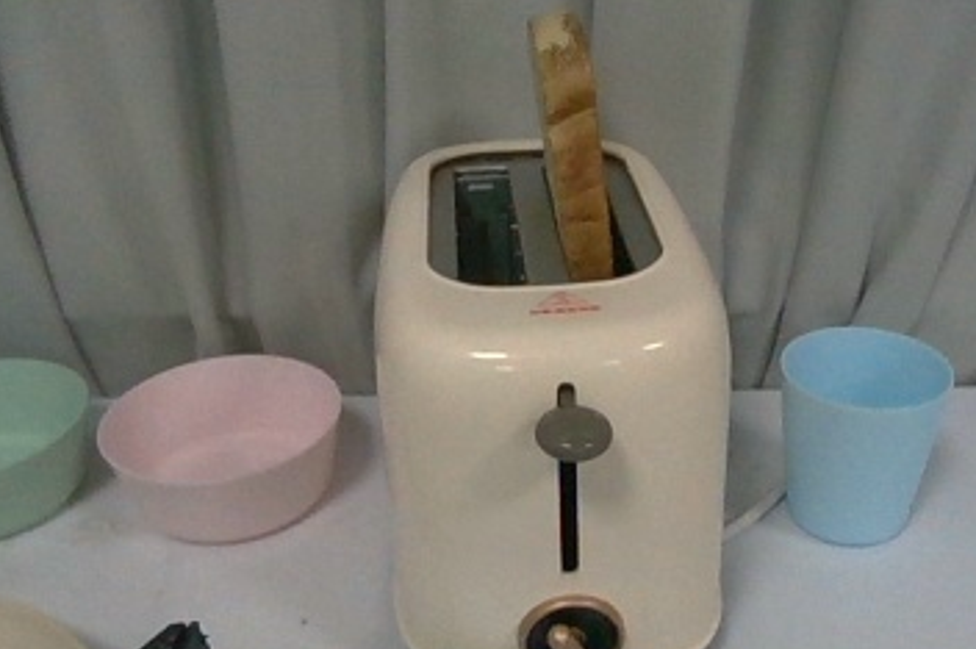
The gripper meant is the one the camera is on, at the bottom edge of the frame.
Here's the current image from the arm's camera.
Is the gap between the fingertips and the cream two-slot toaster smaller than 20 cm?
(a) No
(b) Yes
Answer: a
